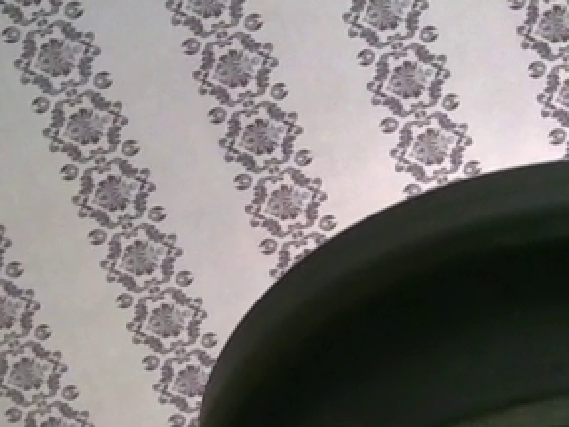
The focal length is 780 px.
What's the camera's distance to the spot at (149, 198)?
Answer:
Roughly 0.676 m
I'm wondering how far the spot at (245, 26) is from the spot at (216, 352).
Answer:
Roughly 0.280 m
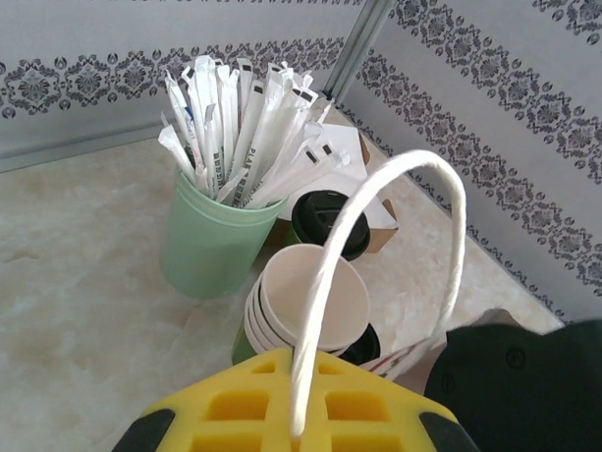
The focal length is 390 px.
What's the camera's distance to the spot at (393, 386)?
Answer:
Roughly 0.073 m
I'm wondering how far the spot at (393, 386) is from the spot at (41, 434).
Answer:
Roughly 0.348 m
